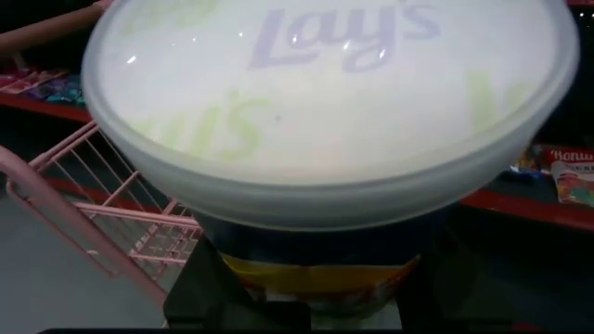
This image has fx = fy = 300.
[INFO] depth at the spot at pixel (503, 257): 103 centimeters
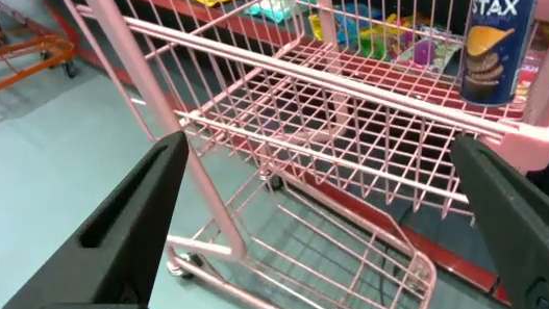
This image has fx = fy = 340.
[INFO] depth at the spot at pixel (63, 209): 116 centimeters
